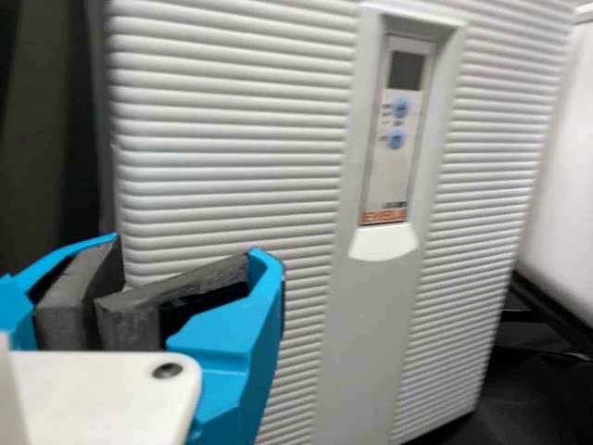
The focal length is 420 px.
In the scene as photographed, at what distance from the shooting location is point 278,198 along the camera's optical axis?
0.732 feet

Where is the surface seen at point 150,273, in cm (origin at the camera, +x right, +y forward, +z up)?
(-7.1, 20.8, -2.7)

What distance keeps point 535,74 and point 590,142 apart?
0.073m

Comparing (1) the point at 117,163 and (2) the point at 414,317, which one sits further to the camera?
(2) the point at 414,317

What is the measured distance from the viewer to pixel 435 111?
0.249 meters

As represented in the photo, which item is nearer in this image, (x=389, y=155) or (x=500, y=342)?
(x=389, y=155)

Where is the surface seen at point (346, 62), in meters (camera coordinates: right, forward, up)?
(0.027, 0.215, 0.080)

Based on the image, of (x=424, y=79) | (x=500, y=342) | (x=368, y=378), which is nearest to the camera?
(x=424, y=79)

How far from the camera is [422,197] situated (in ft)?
0.867

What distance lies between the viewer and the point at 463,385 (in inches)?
13.55

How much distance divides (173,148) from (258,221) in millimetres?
58

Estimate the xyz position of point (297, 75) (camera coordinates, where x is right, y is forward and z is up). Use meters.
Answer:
(0.002, 0.207, 0.071)

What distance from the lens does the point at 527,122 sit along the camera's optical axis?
28.2 centimetres

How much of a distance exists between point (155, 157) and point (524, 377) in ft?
1.356

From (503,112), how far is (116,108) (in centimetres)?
23.1

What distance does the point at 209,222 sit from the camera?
0.695 feet

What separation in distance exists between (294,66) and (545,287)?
278mm

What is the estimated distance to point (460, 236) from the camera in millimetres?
289

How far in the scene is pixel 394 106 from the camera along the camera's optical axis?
0.778 feet

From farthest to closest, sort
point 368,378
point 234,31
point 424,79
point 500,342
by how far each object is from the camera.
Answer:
point 500,342
point 368,378
point 424,79
point 234,31

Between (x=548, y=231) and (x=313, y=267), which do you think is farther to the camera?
(x=548, y=231)

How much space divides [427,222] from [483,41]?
0.113 meters

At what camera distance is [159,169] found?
0.637 feet
